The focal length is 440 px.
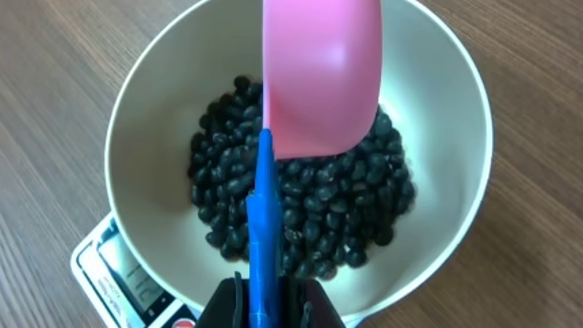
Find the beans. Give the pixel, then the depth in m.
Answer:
(305, 202), 0.224 m

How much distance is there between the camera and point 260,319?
7.6 centimetres

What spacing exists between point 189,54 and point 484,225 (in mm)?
194

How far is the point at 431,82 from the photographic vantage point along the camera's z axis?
21.2cm

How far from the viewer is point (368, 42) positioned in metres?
0.125

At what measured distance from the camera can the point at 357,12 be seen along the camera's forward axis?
12.3cm

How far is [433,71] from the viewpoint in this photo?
0.683ft

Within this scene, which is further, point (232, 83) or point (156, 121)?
point (232, 83)

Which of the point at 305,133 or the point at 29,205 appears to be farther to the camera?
the point at 29,205

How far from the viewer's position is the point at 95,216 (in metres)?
0.304

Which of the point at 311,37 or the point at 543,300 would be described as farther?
the point at 543,300

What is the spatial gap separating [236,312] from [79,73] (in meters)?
0.332

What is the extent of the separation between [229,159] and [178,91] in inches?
1.84

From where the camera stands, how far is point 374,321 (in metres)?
0.254

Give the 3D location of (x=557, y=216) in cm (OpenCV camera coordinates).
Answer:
(15.2, 2.9, 25.7)

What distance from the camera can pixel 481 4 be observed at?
309mm

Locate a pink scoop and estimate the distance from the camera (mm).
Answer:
[319, 46], 123 mm

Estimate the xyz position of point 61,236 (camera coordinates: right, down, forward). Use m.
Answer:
(-0.161, 0.051, 0.303)

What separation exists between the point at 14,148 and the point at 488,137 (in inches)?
13.21
